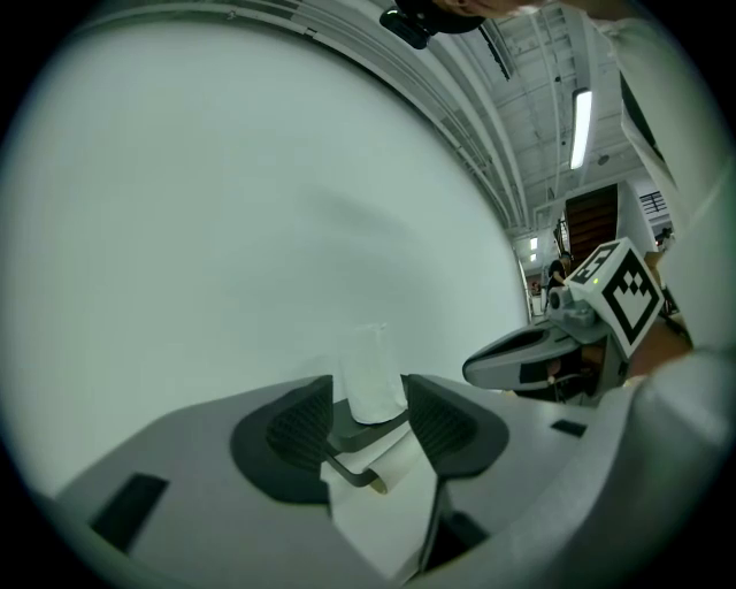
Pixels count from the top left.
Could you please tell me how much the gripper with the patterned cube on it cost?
The photo can't show that.
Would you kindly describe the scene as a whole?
A wide fisheye view looks past a gripper's grey body and dark jaws towards a large, plain pale surface, with something white between the jaws. On the right is a second grey device topped by a cube with black-and-white markers, close to someone in pale clothing. Behind it is an indoor space with a white ceiling, pipes, lit fixtures and people in the distance.
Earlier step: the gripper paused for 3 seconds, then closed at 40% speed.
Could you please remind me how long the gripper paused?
3 seconds
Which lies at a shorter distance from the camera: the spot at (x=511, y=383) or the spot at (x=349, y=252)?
The spot at (x=511, y=383).
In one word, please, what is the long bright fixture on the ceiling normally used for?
Lighting
